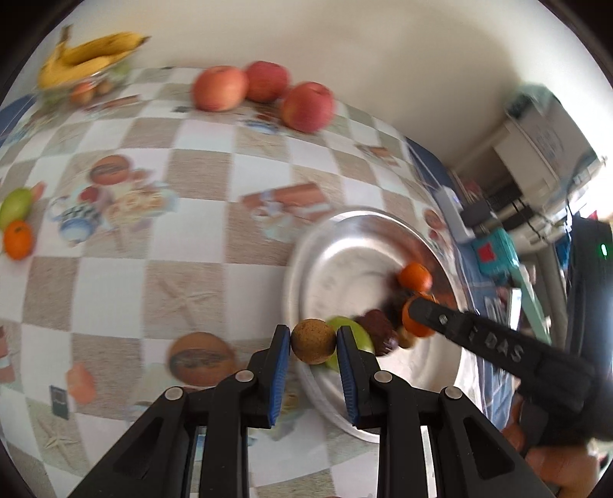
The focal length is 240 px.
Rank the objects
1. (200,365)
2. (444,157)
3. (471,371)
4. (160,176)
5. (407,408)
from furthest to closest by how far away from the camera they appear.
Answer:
1. (444,157)
2. (471,371)
3. (160,176)
4. (200,365)
5. (407,408)

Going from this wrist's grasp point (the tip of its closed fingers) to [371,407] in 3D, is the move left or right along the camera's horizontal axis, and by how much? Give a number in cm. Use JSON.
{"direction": "right", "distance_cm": 1.9}

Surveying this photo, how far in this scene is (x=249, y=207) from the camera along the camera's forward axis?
0.204 m

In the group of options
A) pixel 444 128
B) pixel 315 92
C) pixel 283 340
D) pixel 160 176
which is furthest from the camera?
pixel 444 128

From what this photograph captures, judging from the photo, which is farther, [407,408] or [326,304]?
[326,304]

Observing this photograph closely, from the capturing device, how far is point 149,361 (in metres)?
0.125

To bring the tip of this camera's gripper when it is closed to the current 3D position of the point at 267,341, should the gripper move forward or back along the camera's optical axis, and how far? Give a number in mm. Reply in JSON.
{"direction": "forward", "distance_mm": 40}

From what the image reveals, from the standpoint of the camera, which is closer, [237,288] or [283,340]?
[283,340]

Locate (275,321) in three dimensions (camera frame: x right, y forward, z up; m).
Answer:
(-0.027, 0.179, -0.041)

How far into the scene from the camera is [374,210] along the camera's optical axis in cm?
23.5

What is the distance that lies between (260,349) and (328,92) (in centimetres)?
31.9

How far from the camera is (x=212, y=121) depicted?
0.733 feet

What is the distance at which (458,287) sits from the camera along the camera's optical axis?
31.8cm

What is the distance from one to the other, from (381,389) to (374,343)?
122 millimetres

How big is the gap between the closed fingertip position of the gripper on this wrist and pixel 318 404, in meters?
0.054

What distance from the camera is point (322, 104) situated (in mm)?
249

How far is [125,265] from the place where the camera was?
0.457 feet

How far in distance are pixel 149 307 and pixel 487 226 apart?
0.652 m

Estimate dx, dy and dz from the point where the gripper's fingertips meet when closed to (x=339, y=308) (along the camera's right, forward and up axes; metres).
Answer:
(0.027, 0.079, 0.000)

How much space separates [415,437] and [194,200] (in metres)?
0.216

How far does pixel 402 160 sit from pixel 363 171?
16.7 cm

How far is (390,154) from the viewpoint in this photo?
38.5 centimetres

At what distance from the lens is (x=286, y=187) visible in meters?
0.228

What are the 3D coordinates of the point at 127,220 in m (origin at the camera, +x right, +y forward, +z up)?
(-0.152, 0.149, 0.041)

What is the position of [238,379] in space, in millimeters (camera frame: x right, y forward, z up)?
(-25, 72, -38)

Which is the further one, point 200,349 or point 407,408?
point 200,349

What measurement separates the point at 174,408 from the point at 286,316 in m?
0.102
